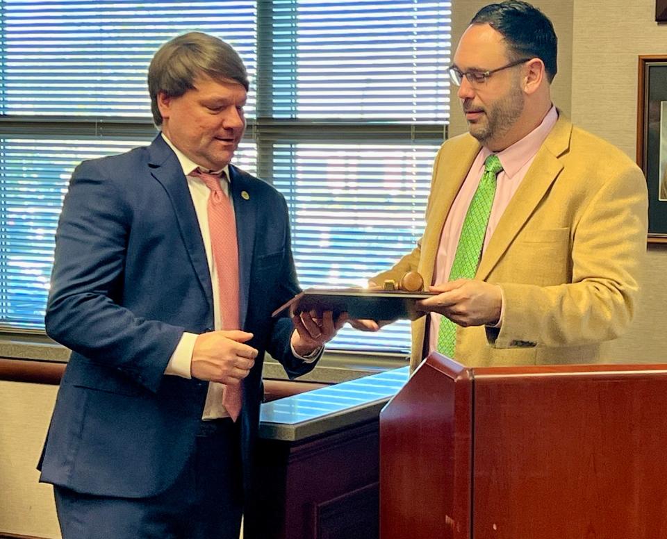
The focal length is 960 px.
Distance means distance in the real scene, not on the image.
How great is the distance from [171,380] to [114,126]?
103 inches

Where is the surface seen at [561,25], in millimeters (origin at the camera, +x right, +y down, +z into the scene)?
(796, -854, 3375)

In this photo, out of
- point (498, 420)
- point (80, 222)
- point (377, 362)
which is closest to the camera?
point (498, 420)

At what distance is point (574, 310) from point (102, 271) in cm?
96

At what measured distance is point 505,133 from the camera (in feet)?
7.38

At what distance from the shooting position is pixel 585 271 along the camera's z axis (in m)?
2.01

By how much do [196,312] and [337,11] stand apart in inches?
92.0

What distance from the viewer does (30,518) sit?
439 centimetres

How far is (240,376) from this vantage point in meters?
1.97

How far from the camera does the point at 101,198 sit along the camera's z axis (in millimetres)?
2016

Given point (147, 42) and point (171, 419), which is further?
point (147, 42)

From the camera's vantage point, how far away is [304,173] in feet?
13.7

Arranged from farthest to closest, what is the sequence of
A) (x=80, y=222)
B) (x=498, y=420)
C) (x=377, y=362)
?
(x=377, y=362), (x=80, y=222), (x=498, y=420)

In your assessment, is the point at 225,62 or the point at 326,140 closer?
the point at 225,62

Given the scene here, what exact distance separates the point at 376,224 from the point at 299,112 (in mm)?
590

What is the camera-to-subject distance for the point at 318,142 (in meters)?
4.14

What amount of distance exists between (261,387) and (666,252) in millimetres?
1452

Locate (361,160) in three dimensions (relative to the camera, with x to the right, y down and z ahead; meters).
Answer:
(0.12, -0.46, 4.07)

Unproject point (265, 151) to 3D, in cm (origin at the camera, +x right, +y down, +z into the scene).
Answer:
(-30, -51, 420)

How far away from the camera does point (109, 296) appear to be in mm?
2033

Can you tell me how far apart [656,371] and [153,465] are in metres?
1.13

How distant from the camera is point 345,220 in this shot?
4.10m

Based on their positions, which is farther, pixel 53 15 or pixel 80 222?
pixel 53 15
